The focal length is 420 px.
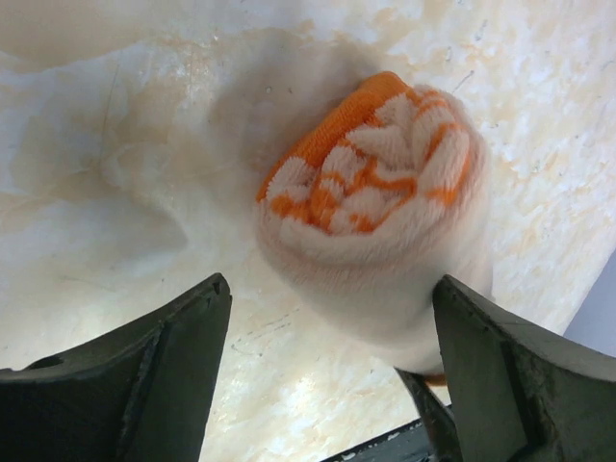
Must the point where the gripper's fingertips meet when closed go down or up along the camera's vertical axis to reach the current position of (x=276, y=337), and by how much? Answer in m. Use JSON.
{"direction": "down", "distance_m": 0.037}

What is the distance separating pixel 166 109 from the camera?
0.14m

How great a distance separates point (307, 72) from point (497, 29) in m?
0.12

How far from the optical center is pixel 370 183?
136 millimetres

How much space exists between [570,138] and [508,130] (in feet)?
0.36

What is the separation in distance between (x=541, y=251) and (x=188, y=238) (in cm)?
39.1

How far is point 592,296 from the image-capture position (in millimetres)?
716

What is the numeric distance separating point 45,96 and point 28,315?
0.07 m

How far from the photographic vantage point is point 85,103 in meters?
0.12

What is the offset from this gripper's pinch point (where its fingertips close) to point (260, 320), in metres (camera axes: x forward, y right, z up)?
(0.058, -0.031, -0.025)

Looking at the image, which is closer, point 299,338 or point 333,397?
point 299,338

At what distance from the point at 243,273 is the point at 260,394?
8.7 cm

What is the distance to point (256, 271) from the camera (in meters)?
0.19

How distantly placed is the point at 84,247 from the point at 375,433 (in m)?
0.32

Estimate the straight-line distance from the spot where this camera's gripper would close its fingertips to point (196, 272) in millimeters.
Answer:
57

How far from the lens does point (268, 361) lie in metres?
0.23

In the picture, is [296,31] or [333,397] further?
[333,397]

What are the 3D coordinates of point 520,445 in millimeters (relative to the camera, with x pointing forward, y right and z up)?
(79, 42, -42)

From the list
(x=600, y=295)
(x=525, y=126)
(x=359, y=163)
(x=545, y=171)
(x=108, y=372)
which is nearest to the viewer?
(x=108, y=372)

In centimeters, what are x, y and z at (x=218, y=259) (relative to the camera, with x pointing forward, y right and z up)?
(17.4, -3.7, -1.2)

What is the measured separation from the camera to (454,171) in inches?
4.86

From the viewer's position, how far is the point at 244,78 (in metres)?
0.14

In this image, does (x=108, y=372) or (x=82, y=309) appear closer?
(x=108, y=372)

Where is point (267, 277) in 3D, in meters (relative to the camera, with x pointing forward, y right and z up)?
(0.196, -0.019, -0.022)

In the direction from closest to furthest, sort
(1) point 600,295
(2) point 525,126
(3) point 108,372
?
(3) point 108,372 → (2) point 525,126 → (1) point 600,295

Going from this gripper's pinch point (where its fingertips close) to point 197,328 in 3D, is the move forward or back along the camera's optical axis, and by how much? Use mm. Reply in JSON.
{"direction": "back", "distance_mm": 34}

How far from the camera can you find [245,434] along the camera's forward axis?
24.4 centimetres
